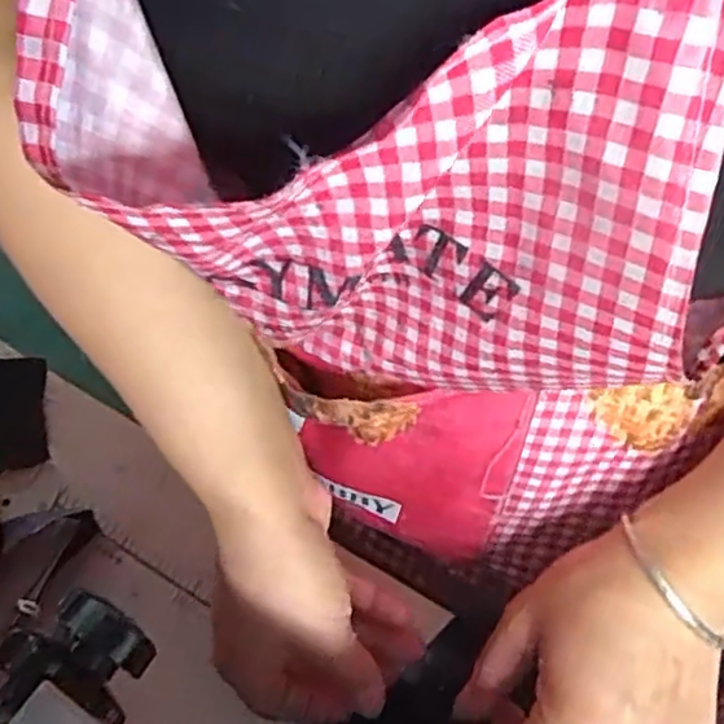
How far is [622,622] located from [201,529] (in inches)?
9.61

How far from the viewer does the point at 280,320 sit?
0.795 ft

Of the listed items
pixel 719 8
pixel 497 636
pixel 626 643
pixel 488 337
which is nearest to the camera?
pixel 719 8

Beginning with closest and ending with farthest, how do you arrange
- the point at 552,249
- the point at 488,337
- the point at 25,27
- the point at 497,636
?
1. the point at 25,27
2. the point at 552,249
3. the point at 488,337
4. the point at 497,636

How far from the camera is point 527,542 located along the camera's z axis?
15.03 inches

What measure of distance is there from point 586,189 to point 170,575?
0.354 meters

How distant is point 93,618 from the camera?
254mm

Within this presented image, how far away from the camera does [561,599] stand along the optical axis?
327mm

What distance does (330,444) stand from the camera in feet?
1.237

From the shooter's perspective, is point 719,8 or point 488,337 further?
point 488,337

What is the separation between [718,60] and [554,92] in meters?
0.032

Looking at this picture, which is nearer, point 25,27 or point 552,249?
point 25,27

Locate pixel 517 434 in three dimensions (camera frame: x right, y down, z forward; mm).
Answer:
(64, 30, 323)

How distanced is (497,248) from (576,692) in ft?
0.629

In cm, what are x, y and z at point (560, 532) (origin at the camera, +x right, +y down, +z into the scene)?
(9.5, 8.1, 37.7)

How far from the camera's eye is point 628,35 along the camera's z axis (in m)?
0.146

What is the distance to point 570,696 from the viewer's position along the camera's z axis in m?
0.304

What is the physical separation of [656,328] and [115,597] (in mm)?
359

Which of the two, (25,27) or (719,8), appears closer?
(719,8)

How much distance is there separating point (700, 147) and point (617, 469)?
0.695 ft

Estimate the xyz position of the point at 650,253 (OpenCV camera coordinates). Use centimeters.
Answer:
(6.3, -2.4, 17.0)

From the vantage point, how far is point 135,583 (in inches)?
17.45

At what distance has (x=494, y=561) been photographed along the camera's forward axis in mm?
397
